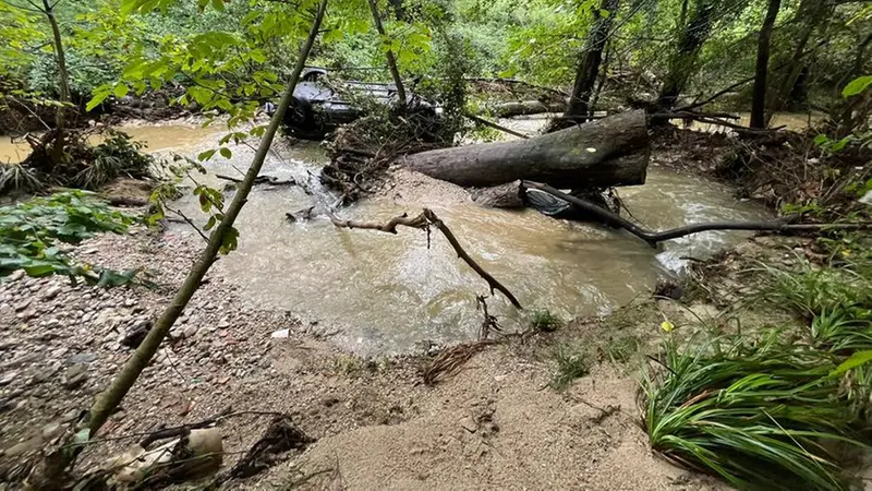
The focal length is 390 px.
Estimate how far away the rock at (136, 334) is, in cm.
275.6
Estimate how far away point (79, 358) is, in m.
2.533
